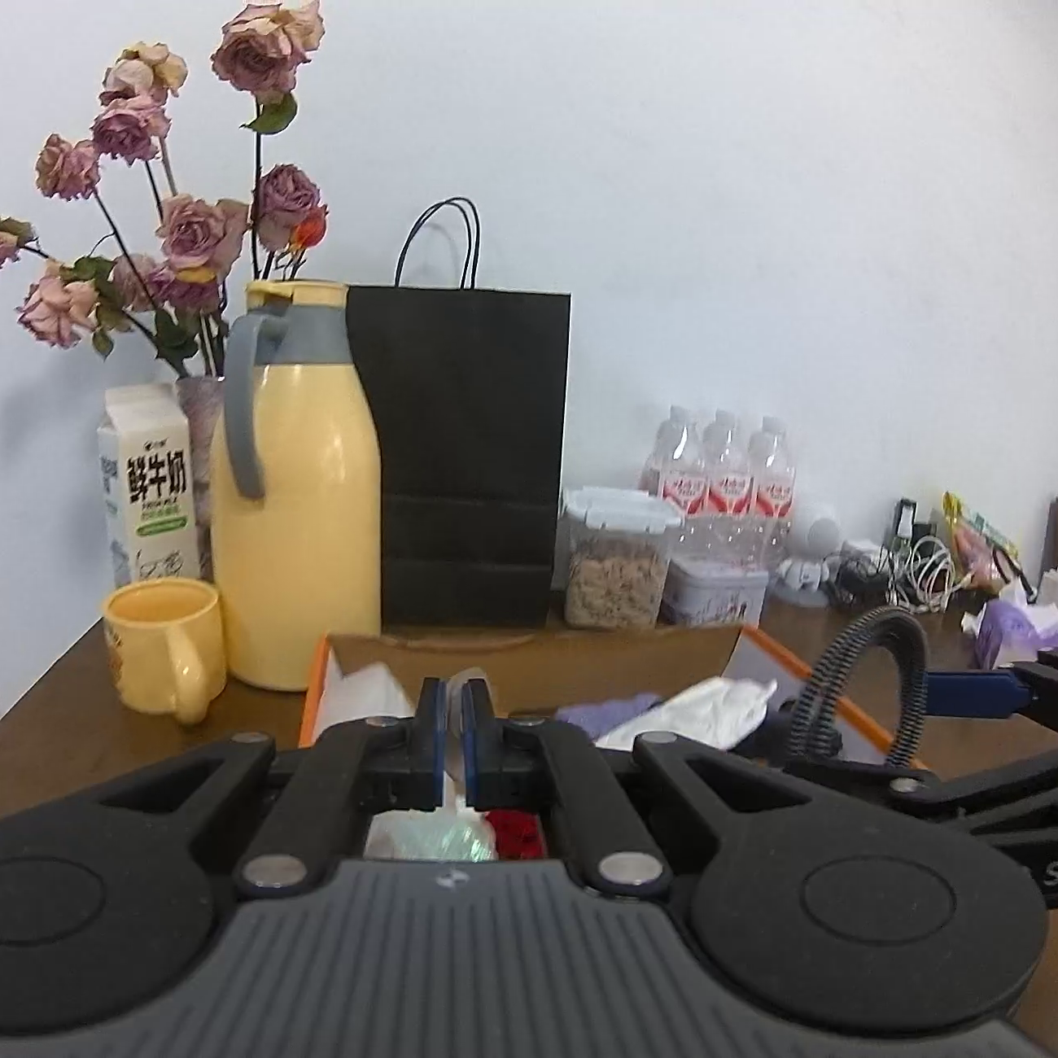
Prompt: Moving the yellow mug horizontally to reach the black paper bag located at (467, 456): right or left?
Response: right

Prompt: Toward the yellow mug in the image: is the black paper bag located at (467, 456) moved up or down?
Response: down

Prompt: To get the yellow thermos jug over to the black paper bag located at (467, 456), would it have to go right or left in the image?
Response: right

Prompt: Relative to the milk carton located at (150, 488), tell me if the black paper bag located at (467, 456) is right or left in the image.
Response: right

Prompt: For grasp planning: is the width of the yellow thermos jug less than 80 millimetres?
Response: nope

